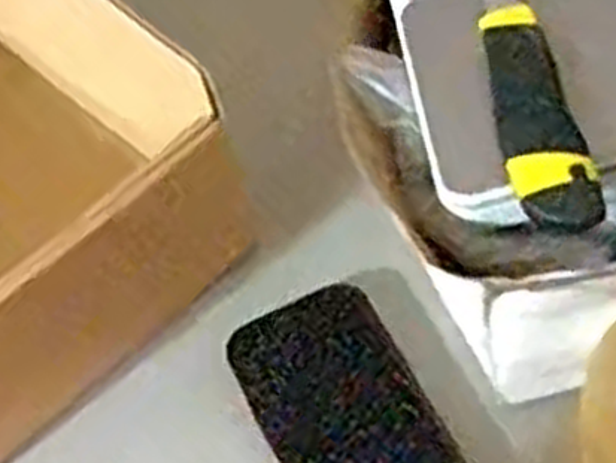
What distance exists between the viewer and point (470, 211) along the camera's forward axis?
1.915 ft

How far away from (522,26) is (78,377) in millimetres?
303

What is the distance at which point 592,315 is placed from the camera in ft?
1.785

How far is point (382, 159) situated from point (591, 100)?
0.125 meters

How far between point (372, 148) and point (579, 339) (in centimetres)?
16.7

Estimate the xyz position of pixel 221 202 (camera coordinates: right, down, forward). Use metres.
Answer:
(-0.048, -0.016, 0.677)

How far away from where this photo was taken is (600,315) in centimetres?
54.5

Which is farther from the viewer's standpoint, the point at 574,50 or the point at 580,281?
the point at 574,50

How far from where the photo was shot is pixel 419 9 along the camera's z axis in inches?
25.51

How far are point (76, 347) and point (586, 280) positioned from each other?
28.4 centimetres

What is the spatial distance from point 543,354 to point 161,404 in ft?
0.735

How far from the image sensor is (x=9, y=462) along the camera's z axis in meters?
0.640

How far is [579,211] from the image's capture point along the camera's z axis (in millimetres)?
545

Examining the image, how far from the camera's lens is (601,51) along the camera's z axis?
2.137 feet

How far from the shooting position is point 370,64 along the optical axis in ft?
2.159

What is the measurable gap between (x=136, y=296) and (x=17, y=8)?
240 millimetres

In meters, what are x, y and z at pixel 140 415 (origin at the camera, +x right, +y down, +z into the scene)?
(-0.092, 0.102, 0.665)

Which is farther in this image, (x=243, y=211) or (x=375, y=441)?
(x=243, y=211)

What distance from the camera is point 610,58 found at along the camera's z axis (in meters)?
0.651

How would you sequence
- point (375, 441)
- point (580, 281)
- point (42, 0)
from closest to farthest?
point (580, 281)
point (375, 441)
point (42, 0)

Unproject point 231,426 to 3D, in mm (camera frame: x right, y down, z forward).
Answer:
(-44, 113, 687)

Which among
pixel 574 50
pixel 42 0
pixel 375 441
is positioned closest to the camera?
pixel 375 441

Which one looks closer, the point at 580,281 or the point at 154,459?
the point at 580,281
